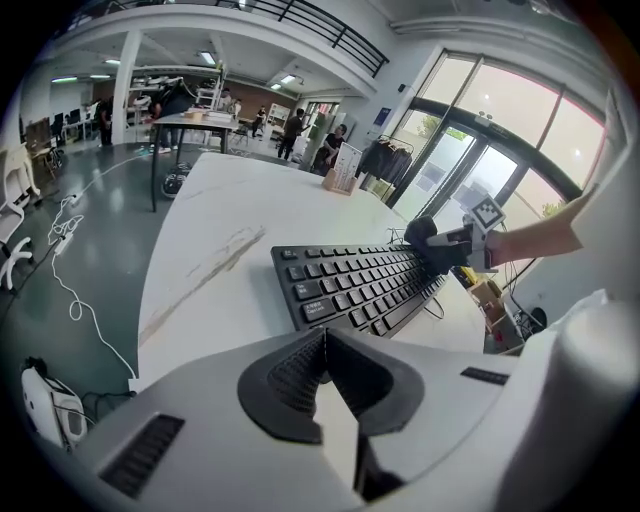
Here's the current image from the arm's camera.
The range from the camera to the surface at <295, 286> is 13 cm.
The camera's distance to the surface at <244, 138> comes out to 413 cm.
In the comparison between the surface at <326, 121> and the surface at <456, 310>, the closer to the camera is the surface at <456, 310>.
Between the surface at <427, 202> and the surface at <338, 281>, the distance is 306 cm.
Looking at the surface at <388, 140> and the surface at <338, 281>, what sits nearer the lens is the surface at <338, 281>.
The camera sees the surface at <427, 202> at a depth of 235 cm.
